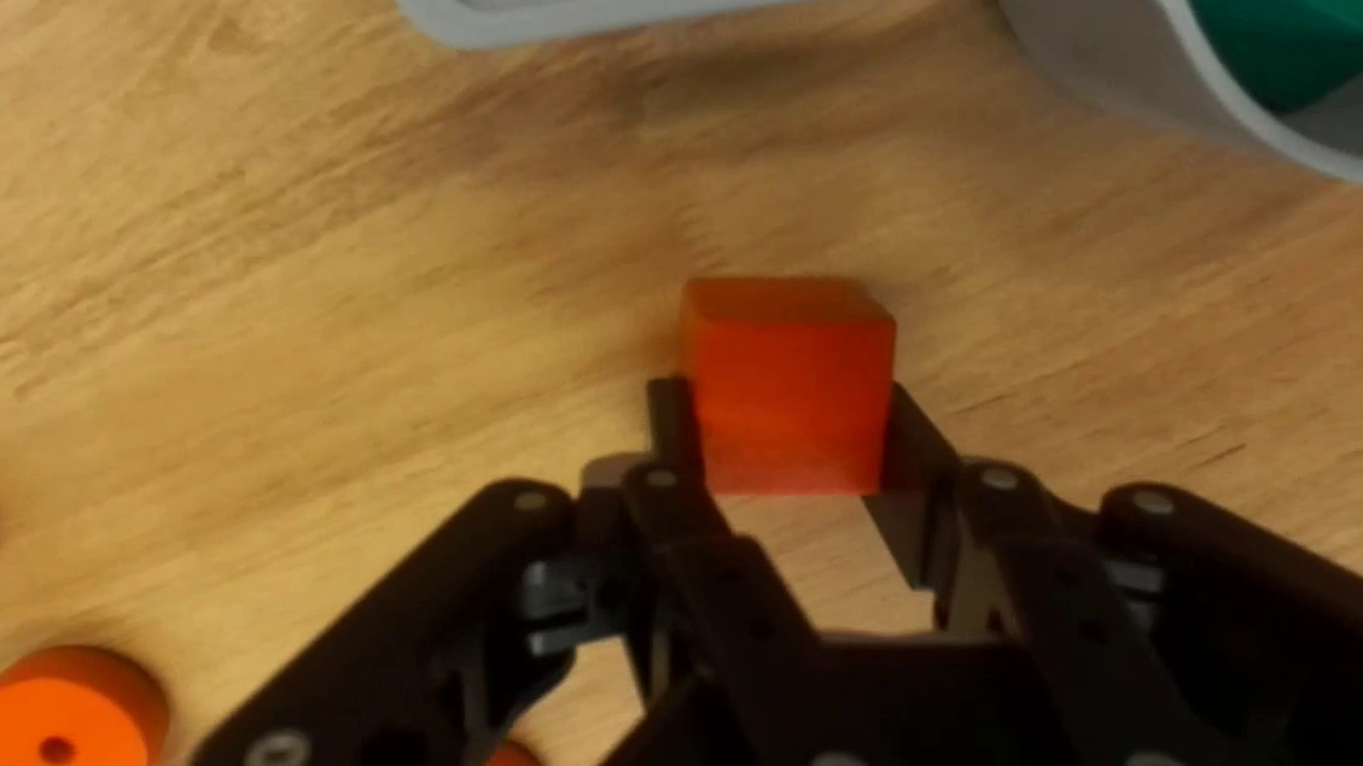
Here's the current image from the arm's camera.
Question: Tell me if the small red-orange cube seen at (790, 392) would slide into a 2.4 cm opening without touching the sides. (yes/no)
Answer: no

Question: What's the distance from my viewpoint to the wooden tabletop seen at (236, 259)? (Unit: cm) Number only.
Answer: 16.4

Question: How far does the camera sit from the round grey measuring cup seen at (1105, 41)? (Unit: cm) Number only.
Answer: 12.1

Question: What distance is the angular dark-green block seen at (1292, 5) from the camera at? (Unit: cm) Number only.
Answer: 12.2

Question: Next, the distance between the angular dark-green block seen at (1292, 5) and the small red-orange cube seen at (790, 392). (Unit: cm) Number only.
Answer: 8.9

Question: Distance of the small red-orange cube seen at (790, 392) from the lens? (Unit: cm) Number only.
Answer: 15.0

